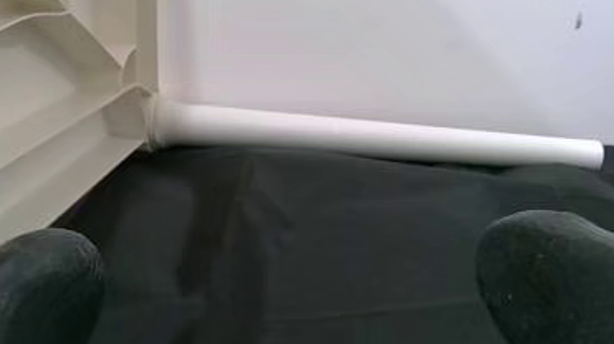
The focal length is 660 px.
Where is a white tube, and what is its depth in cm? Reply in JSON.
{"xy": [177, 124], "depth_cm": 55.6}
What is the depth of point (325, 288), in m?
0.326
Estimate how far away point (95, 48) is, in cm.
42.5
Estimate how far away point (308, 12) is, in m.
0.576
